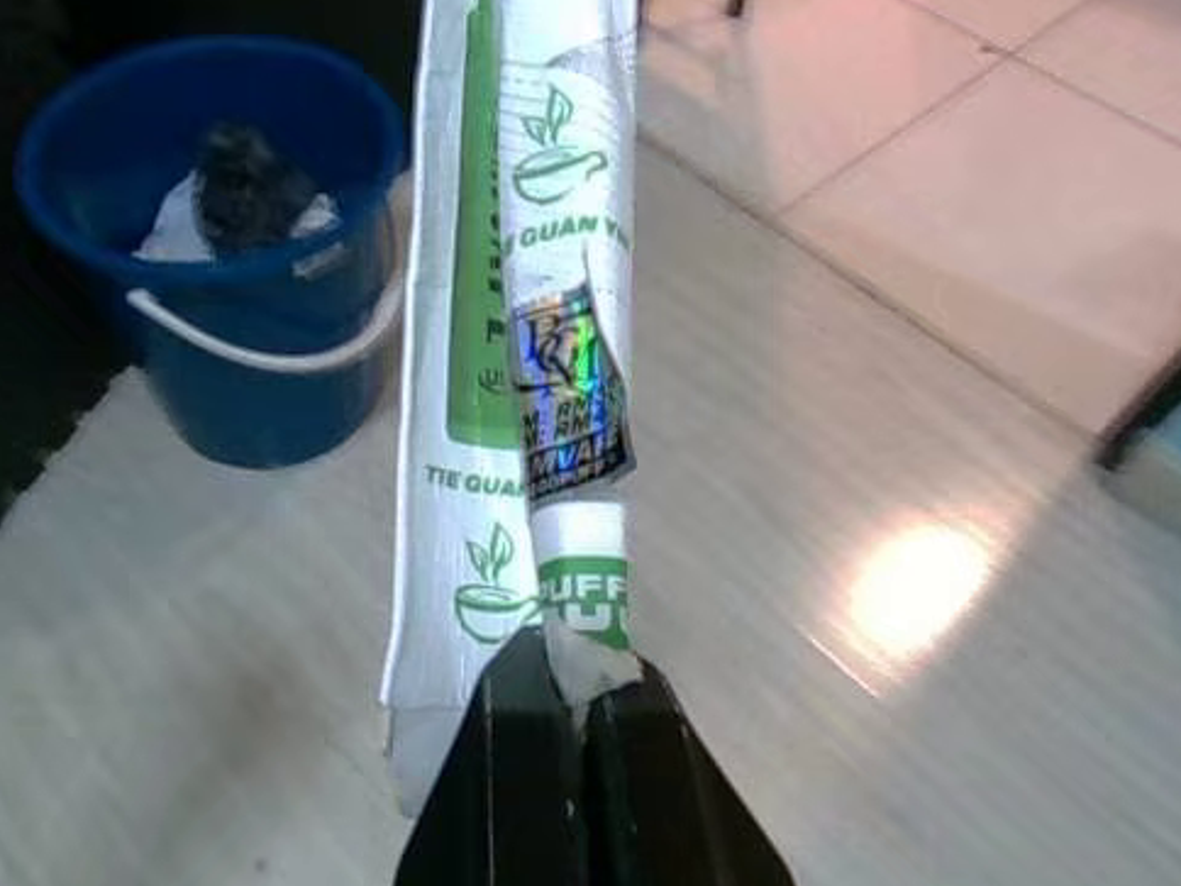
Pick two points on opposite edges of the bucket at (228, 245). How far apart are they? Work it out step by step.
Real size ≈ 26.7 cm
Opposite edges: (116, 325), (401, 124)
Size in pixels = √((401 − 116)² + (325 − 124)²) = 349 px
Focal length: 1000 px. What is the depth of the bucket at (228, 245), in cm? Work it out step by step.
Distance = focal length × real size ÷ size in pixels = 1000 × 26.7 ÷ 349 = 76.5 cm
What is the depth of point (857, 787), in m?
0.761
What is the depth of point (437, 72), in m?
0.150
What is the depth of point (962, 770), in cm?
77.0
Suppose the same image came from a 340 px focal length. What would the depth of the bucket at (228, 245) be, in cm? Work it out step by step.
Distance = focal length × real size ÷ size in pixels = 340 × 26.7 ÷ 349 = 26.0 cm
